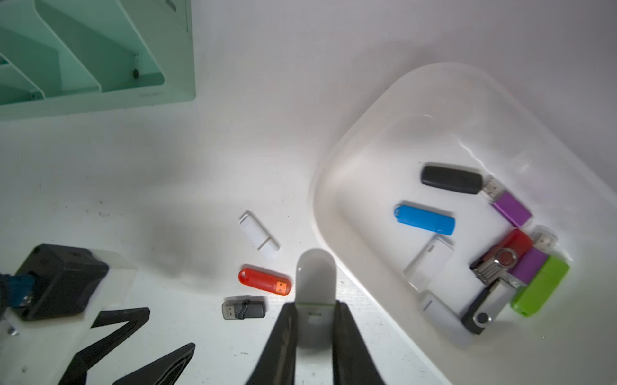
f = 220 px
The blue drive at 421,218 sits 8.3 inches from the camera.
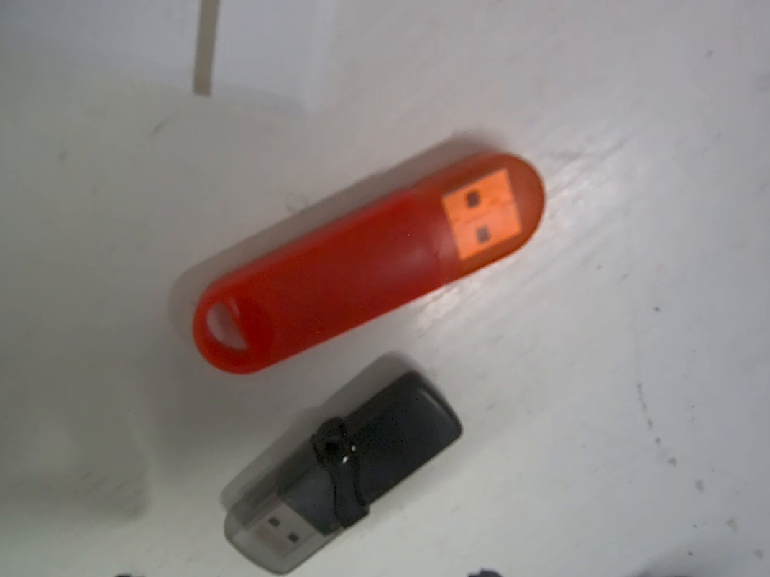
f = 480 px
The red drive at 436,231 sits 3.2 inches from the camera.
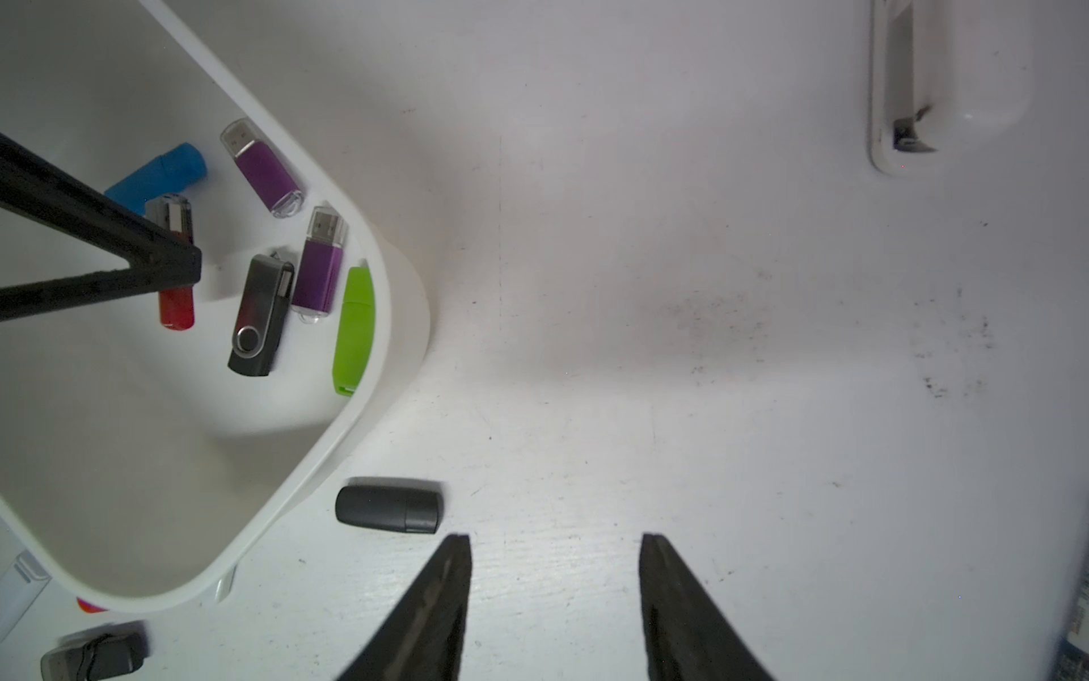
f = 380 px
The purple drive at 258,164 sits 7.5 inches from the camera.
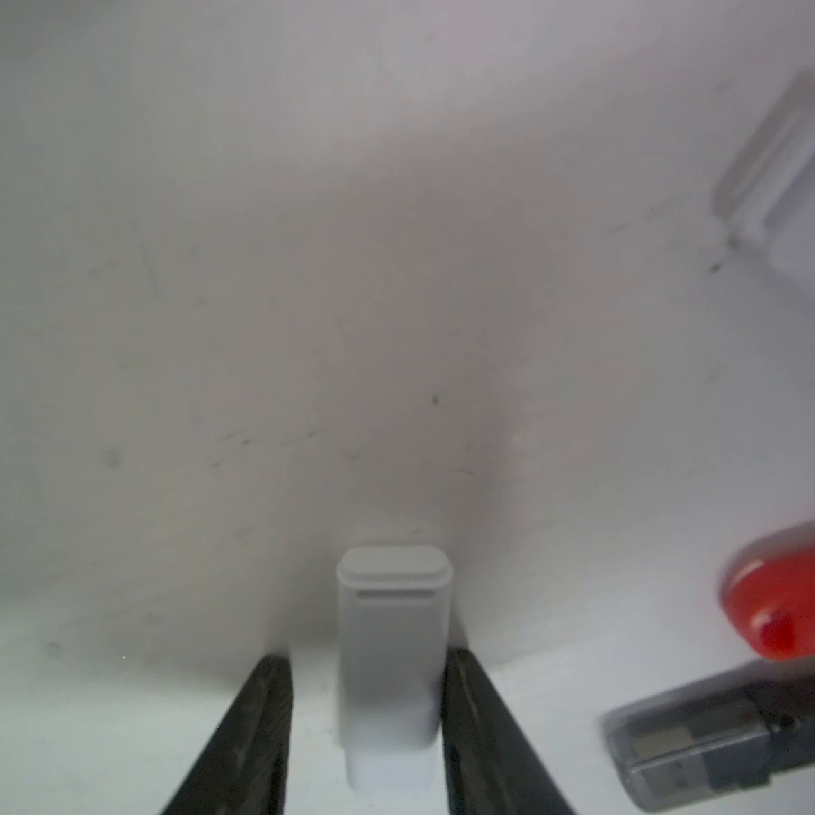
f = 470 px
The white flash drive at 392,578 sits 3.0 inches from the camera.
